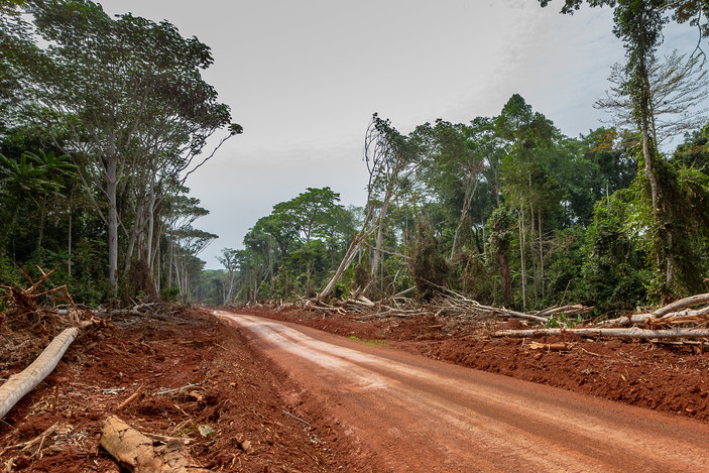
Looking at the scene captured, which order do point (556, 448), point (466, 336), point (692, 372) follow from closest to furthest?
point (556, 448)
point (692, 372)
point (466, 336)

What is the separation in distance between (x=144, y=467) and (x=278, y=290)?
40547 millimetres

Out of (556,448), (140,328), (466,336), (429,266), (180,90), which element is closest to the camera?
(556,448)

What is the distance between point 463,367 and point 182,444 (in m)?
5.58

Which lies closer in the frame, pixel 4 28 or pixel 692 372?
pixel 692 372

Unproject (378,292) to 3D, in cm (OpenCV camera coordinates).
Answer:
(150, 310, 2180)

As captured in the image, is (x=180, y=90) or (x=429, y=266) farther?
(x=180, y=90)

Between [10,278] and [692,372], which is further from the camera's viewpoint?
[10,278]

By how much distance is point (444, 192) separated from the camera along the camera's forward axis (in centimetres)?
3156

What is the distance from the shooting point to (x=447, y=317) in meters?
12.8

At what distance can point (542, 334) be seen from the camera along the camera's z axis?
7817 millimetres

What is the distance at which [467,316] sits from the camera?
1187cm

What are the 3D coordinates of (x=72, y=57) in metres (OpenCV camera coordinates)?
(-11.14, -7.14, 18.85)

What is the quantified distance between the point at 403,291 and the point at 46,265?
17.9 m

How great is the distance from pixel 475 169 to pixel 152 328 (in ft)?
75.2

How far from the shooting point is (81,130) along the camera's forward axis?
22047 millimetres

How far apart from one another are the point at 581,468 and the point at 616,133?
1605 cm

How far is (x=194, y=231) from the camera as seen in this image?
164ft

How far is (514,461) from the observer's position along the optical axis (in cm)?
314

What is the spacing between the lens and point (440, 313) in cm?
1338

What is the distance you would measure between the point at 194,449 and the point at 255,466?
73 cm

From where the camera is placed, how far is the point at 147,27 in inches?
739

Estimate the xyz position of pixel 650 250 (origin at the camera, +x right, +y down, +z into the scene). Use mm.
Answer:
(10660, 507, 13167)
